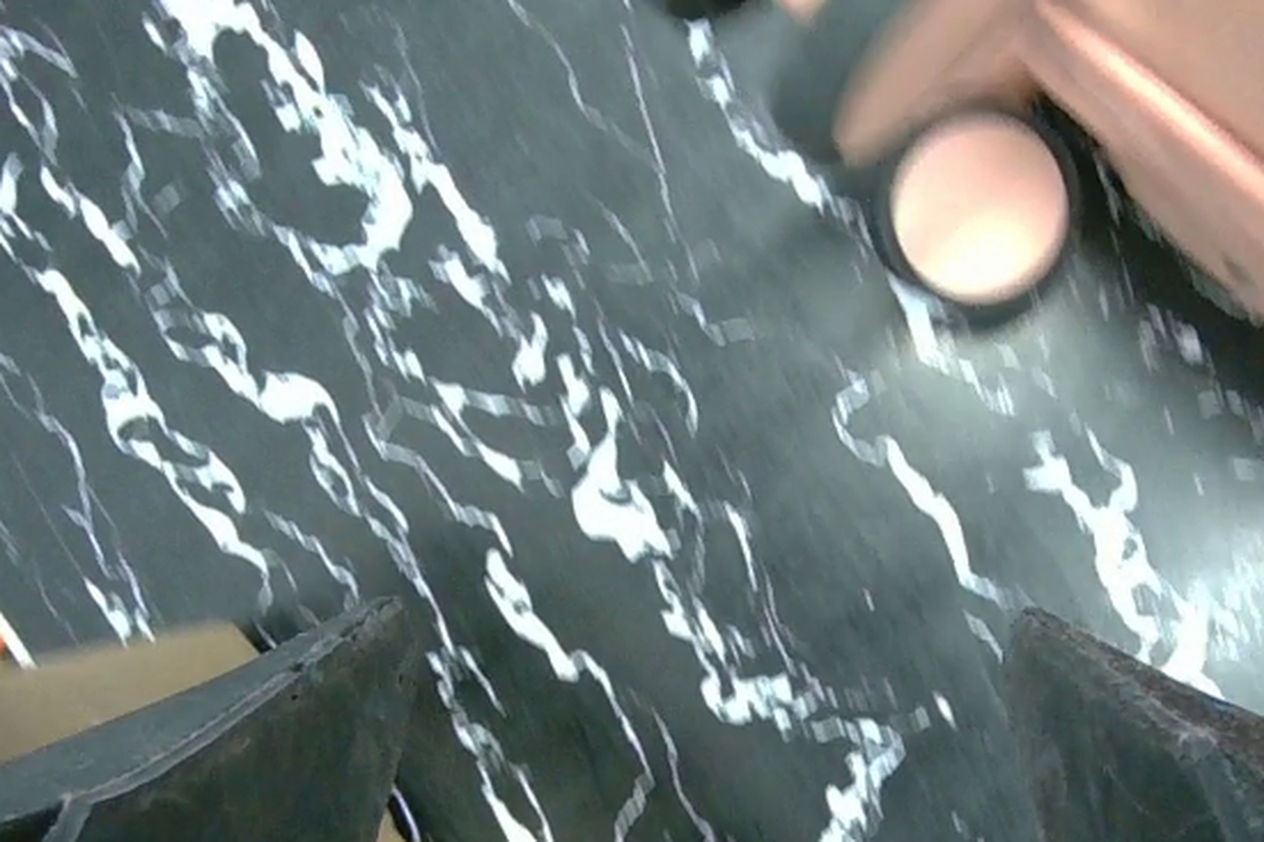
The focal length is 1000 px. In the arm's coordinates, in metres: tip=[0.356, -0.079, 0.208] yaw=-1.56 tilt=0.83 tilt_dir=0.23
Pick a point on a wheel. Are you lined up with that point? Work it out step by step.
Wheel: pixel (971, 203)
Spot straight below the gripper: (844, 519)
Gap right in the image ≈ 0.039 m
Gap up in the image ≈ 0.096 m
Image right, in the arm's axes = (cos(yaw), sin(yaw)) = (cos(-1.56), sin(-1.56)) = (0.011, -1.000)
Image up, in the arm's axes = (-sin(yaw), cos(yaw)) = (1.000, 0.011)
Move = gap right × image right + gap up × image up = 0.039 × (0.011, -1.000) + 0.096 × (1.000, 0.011) = (0.096, -0.038) m
Target = tip + move = (0.356, -0.079) + (0.096, -0.038) = (0.452, -0.117) m
Length of the move = √(0.096² + (-0.038)²) = 0.103 m
Lined up (within 0.02 m)? 0.103 ≥ 0.02, so no
